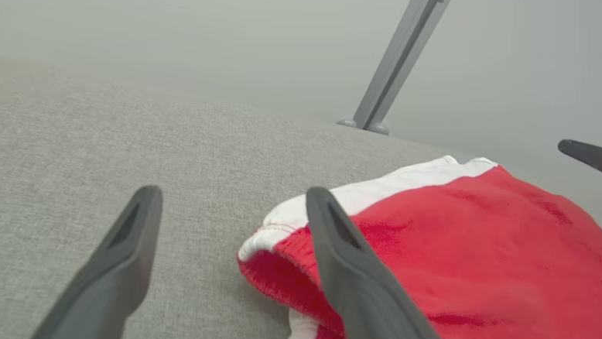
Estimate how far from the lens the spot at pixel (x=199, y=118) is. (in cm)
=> about 33.8 centimetres
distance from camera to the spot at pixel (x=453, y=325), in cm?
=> about 18.5 centimetres
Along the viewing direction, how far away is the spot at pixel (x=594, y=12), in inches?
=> about 26.9 inches
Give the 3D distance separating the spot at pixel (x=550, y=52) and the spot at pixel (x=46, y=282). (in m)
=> about 0.825 metres
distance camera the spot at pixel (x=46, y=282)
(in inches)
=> about 6.5 inches
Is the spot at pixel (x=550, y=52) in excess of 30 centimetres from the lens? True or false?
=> true
